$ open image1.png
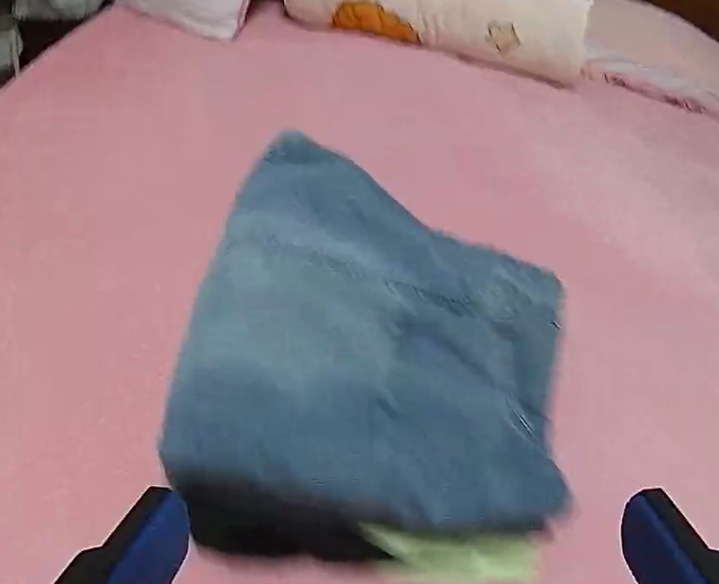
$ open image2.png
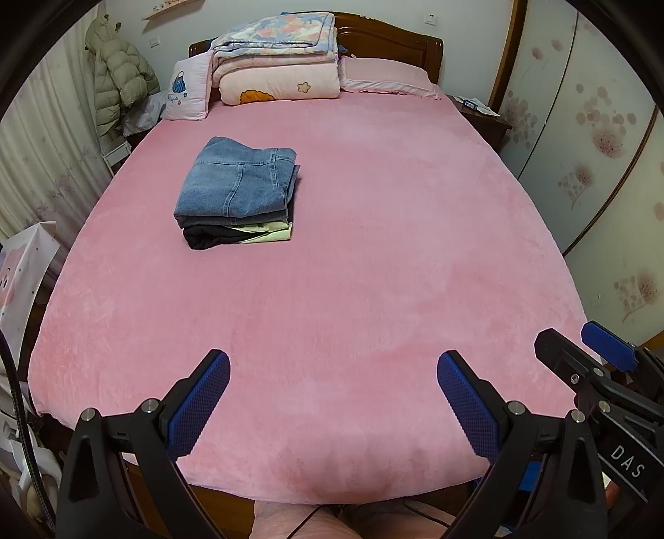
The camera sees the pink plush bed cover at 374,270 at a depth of 534 mm.
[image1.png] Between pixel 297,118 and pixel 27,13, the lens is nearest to pixel 297,118.
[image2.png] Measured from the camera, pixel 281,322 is 465 mm away.
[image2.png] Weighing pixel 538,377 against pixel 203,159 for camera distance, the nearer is pixel 538,377.
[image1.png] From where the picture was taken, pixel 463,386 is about 392 mm away.
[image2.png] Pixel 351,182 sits 690 mm from the camera.
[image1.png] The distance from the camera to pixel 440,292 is 439 mm.
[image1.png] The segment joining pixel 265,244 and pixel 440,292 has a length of 147 mm.
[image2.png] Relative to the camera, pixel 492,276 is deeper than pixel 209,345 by 99 mm.
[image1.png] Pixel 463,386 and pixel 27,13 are 1649 mm apart.
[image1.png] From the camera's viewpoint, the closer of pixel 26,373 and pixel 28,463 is pixel 28,463.
